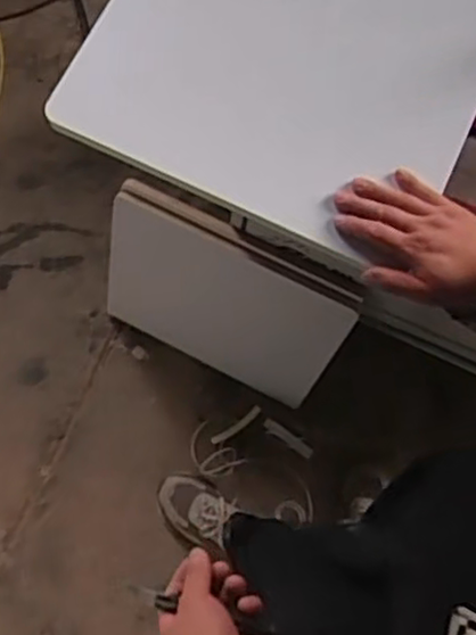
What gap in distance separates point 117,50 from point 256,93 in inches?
6.64

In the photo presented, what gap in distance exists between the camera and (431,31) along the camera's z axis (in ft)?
2.928

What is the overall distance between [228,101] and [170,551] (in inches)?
38.40

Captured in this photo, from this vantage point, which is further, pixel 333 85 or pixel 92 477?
pixel 92 477

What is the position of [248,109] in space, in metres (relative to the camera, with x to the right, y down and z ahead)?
(0.013, -0.241, 0.862)

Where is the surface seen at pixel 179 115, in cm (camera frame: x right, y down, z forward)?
(-6.7, -23.1, 84.7)

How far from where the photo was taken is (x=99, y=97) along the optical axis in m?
0.823

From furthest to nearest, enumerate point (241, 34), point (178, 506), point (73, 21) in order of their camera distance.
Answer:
1. point (73, 21)
2. point (178, 506)
3. point (241, 34)

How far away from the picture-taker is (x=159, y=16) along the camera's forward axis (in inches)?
33.81

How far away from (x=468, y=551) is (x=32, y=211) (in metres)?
1.230

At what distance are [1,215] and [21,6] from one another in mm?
575

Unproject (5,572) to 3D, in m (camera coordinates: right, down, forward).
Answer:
(-0.445, 0.483, 1.474)

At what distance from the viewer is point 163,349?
159.9 cm

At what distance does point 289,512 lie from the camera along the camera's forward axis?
1474mm

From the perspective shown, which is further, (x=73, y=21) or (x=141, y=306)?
(x=73, y=21)

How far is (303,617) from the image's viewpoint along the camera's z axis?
69.6 centimetres

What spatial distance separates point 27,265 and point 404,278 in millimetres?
1062

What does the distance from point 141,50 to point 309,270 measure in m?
0.486

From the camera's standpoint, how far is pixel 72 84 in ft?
2.683

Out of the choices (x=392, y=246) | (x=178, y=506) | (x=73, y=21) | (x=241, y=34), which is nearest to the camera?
(x=392, y=246)

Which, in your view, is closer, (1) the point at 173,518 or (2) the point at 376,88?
(2) the point at 376,88

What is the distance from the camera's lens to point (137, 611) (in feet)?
4.928

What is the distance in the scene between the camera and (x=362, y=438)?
154.1 centimetres
